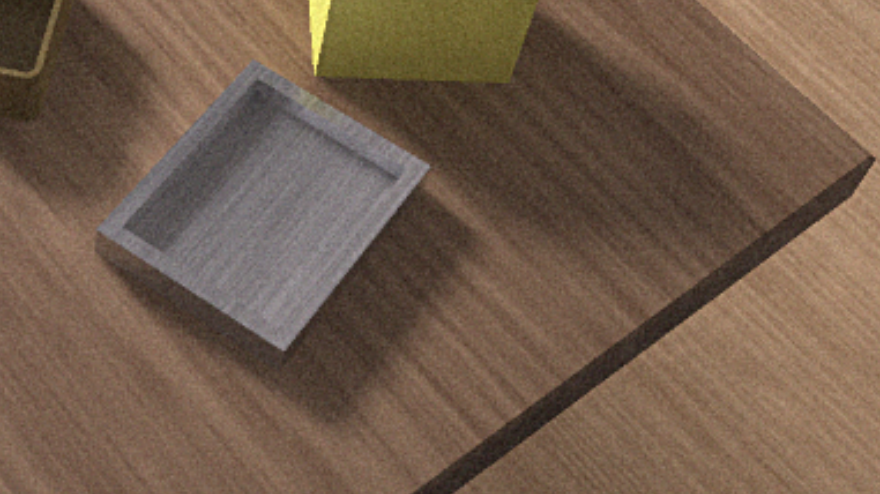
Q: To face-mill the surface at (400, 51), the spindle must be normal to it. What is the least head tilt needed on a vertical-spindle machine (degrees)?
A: 90
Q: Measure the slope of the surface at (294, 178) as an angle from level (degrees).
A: 0
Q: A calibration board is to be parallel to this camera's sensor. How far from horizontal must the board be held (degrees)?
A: 35
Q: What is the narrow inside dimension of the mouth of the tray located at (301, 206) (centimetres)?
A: 6.6
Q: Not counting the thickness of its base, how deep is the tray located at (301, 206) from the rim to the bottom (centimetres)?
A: 0.8
